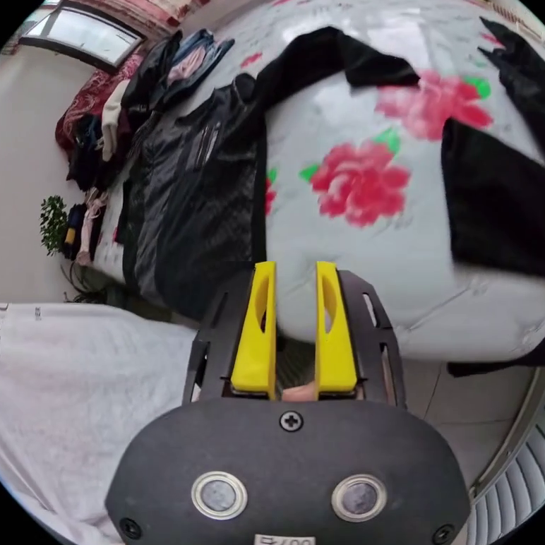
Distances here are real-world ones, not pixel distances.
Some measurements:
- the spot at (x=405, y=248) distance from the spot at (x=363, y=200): 7.6 centimetres.
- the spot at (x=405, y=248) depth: 18.4 centimetres.
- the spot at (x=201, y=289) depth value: 33.0 centimetres.
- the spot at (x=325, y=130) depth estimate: 24.5 centimetres.
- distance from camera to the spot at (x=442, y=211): 16.2 centimetres.
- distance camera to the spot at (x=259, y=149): 29.3 centimetres.
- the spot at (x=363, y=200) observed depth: 21.2 centimetres.
